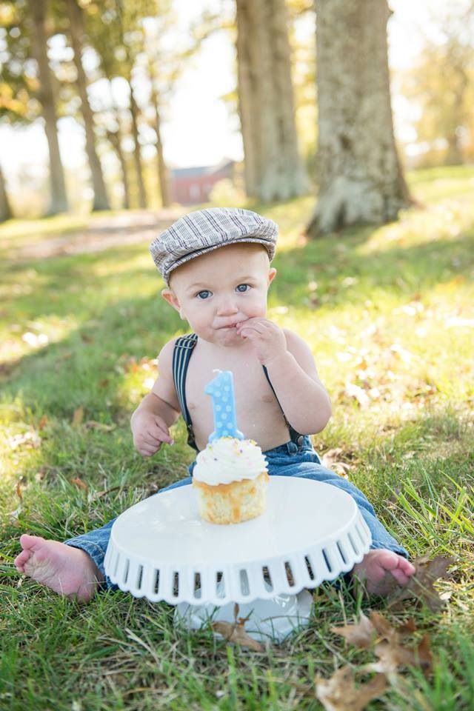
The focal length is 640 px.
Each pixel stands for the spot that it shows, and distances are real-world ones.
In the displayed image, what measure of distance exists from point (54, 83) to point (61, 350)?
22.2m

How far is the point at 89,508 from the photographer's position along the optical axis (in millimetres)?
2455

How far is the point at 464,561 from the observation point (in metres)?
1.81

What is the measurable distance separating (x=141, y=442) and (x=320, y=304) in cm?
287

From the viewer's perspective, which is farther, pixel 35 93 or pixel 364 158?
pixel 35 93

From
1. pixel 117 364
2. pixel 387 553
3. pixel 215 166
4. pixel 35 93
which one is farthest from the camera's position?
pixel 215 166

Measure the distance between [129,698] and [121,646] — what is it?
0.58 ft

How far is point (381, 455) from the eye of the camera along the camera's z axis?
8.60 feet

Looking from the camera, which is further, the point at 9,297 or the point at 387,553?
the point at 9,297

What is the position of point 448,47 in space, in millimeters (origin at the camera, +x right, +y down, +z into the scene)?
(11290, -16431, 34375)

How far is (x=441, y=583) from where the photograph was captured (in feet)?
5.74

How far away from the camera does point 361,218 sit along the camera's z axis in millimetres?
7840

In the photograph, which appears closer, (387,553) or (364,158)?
(387,553)

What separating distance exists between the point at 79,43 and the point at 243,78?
7.12 meters

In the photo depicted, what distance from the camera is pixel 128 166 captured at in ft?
148

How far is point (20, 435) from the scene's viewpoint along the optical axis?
3.29 metres

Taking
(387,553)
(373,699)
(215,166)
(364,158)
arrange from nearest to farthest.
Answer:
(373,699) < (387,553) < (364,158) < (215,166)

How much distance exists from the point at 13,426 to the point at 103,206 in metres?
18.6

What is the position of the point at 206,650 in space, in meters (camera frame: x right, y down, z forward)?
(-0.08, 0.74, 1.62)

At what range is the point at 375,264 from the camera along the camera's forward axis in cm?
584

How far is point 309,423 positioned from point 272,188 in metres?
13.0

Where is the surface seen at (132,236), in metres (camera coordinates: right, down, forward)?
(-2.11, -2.40, 12.98)

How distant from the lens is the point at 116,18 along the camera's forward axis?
23531 millimetres
